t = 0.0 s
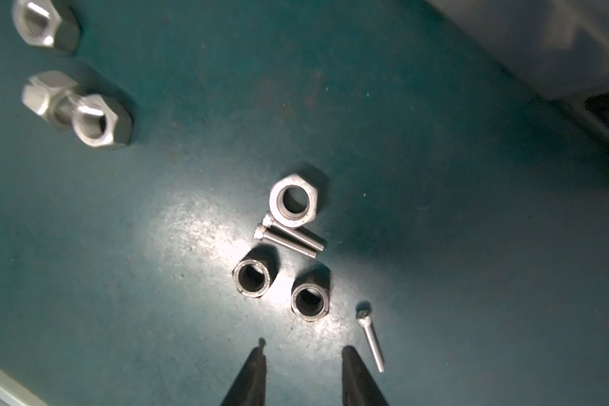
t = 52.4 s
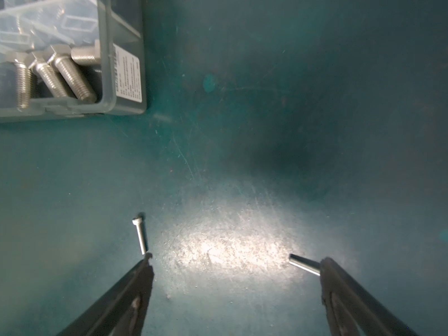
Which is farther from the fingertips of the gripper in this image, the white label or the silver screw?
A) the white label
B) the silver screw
B
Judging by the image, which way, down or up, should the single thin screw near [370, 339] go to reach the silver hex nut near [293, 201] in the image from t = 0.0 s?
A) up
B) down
A
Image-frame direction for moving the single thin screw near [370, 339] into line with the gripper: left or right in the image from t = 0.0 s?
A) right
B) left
B
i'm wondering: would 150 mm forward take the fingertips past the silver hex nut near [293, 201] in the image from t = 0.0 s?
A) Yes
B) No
A
